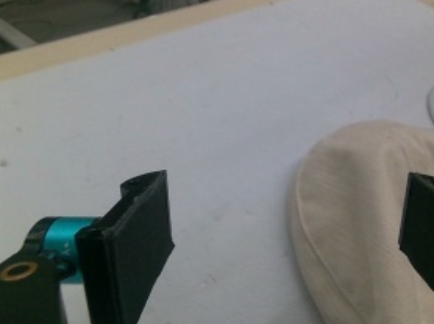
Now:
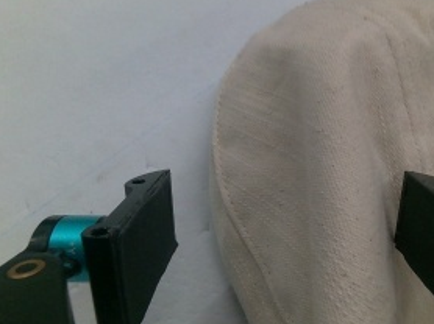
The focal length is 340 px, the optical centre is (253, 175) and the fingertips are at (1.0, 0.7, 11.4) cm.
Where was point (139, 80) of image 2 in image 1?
[238, 160]
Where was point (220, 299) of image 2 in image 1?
[297, 299]
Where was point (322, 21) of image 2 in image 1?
[365, 137]
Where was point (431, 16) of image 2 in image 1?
[424, 139]
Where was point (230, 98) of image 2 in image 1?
[308, 175]
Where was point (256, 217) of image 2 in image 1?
[327, 242]
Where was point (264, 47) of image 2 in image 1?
[331, 149]
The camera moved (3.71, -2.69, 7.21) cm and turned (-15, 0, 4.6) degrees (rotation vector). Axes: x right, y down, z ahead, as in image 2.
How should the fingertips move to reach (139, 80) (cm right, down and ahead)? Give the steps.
Match in image 1: (238, 160)
Lens distortion: small
Without the rotation = (238, 160) rotated by (15, 0, -4.6) degrees = (232, 69)
Parallax in x = 232 - 139 = 93 px
Pixels from centre = 232 - 253 = -21 px
Depth = (focal length · move right - pixels from centre · move ahead) / parallax = (340 · 3.71 - (-21) · 7.21) / 93 = (1261.4 - (-151.41)) / 93 = 1412.81 / 93 = 15.2 cm
Right of the camera = (x - centre x) · depth / focal length = (139 - 253) · 15.2 / 340 = -5.1 cm
Down from the camera = (y - centre y) · depth / focal length = (80 - 175) · 15.2 / 340 = -4.2 cm
From the fingertips = (right, down, depth) - fingertips = (-5.1, -4.2, 15.2) - (1.0, 0.7, 11.4) = (-6.1, -4.9, 3.8) cm
Between the fingers? no
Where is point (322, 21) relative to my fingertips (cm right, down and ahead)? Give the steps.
Match in image 1: (365, 137)
Lens distortion: small
Without the rotation = (365, 137) rotated by (15, 0, -4.6) degrees = (366, 32)
Parallax in x = 366 - 322 = 44 px
Pixels from centre = 366 - 253 = 113 px
Depth = (focal length · move right - pixels from centre · move ahead) / parallax = (340 · 3.71 - 113 · 7.21) / 44 = (1261.4 - 814.73) / 44 = 446.67 / 44 = 10.2 cm
Right of the camera = (x - centre x) · depth / focal length = (322 - 253) · 10.2 / 340 = 2.1 cm
Down from the camera = (y - centre y) · depth / focal length = (21 - 175) · 10.2 / 340 = -4.6 cm
From the fingertips = (right, down, depth) - fingertips = (2.1, -4.6, 10.2) - (1.0, 0.7, 11.4) = (1.1, -5.3, -1.2) cm
Between the fingers? no
